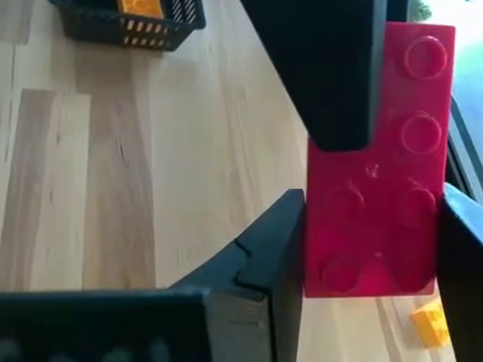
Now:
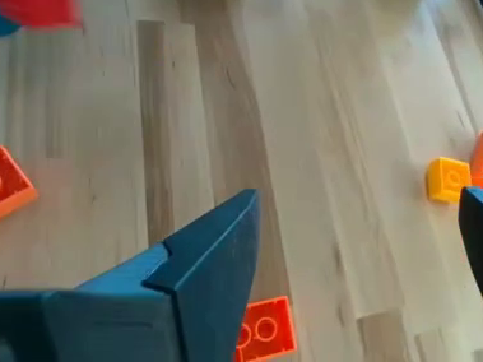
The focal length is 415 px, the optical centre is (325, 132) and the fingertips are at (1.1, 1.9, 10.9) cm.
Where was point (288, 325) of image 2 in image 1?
out of view
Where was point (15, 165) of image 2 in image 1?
out of view
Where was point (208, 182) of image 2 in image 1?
[78, 274]
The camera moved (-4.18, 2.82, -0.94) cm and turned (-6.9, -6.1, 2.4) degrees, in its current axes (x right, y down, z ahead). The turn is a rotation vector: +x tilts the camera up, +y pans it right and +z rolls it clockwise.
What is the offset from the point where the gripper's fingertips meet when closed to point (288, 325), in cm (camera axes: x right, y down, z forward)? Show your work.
Match in image 1: out of view, so can't triangulate
Depth ≈ 25.3 cm
Right of the camera = (x - centre x) * depth / focal length = (288 - 325) * 25.3 / 415 = -2.3 cm
Down from the camera = (y - centre y) * depth / focal length = (325 - 132) * 25.3 / 415 = 11.8 cm
Offset = (right, down, depth) - fingertips = (-2.3, 11.8, 25.3) - (1.1, 1.9, 10.9) = (-3.4, 9.9, 14.4) cm
Between the fingers? no
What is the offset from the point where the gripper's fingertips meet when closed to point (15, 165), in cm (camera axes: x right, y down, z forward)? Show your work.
Match in image 1: out of view, so can't triangulate
Depth ≈ 22.9 cm
Right of the camera ≈ -17.3 cm
Down from the camera ≈ 1.8 cm
Offset = (right, down, depth) - fingertips = (-17.3, 1.8, 22.9) - (1.1, 1.9, 10.9) = (-18.4, -0.1, 12.0) cm
Between the fingers? no
